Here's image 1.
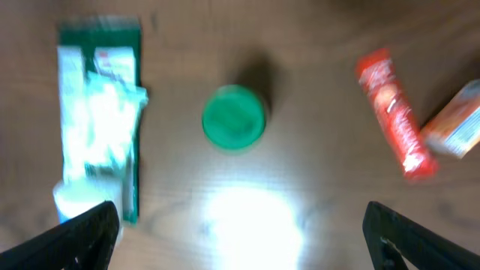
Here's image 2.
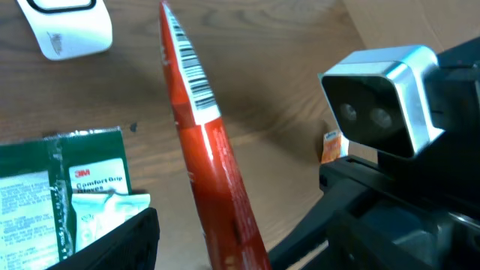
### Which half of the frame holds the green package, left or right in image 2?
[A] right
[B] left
[B]

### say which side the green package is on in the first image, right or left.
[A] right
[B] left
[B]

